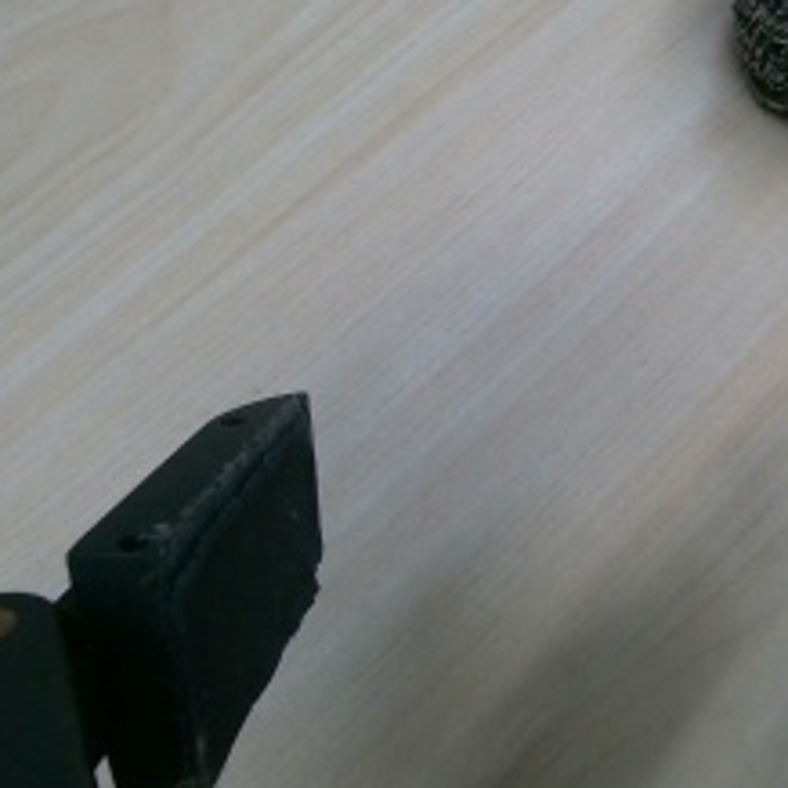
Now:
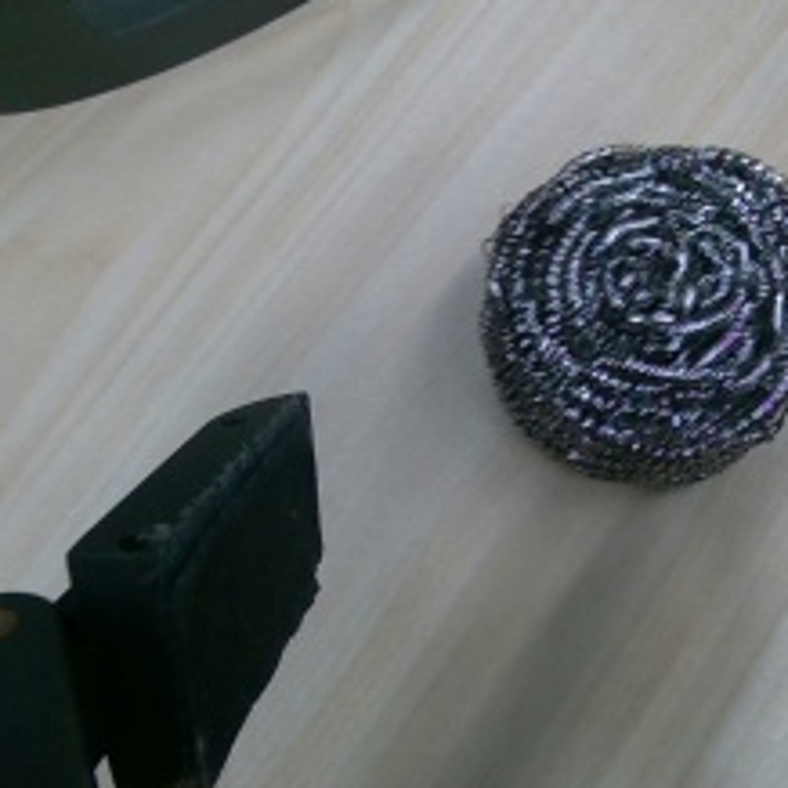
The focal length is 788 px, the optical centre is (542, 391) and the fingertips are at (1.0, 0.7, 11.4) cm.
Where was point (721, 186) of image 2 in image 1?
out of view
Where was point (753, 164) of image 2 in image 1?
out of view
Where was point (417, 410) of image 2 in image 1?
[653, 68]
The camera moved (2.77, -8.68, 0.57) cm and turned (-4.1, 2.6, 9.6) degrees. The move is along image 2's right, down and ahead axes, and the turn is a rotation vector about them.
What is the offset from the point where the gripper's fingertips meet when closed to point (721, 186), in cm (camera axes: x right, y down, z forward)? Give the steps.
Same point in image 1: out of view, so can't triangulate
Depth ≈ 12.8 cm
Right of the camera = (x − centre x) × depth / focal length = (721 − 542) × 12.8 / 788 = 2.9 cm
Down from the camera = (y − centre y) × depth / focal length = (186 − 391) × 12.8 / 788 = -3.3 cm
From the fingertips = (right, down, depth) − fingertips = (2.9, -3.3, 12.8) − (1.0, 0.7, 11.4) = (1.9, -4.0, 1.4) cm
Between the fingers? no
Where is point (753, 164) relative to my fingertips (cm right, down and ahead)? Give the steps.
Same point in image 1: out of view, so can't triangulate
Depth ≈ 13.0 cm
Right of the camera = (x − centre x) × depth / focal length = (753 − 542) × 13.0 / 788 = 3.5 cm
Down from the camera = (y − centre y) × depth / focal length = (164 − 391) × 13.0 / 788 = -3.7 cm
From the fingertips = (right, down, depth) − fingertips = (3.5, -3.7, 13.0) − (1.0, 0.7, 11.4) = (2.5, -4.4, 1.6) cm
Between the fingers? no
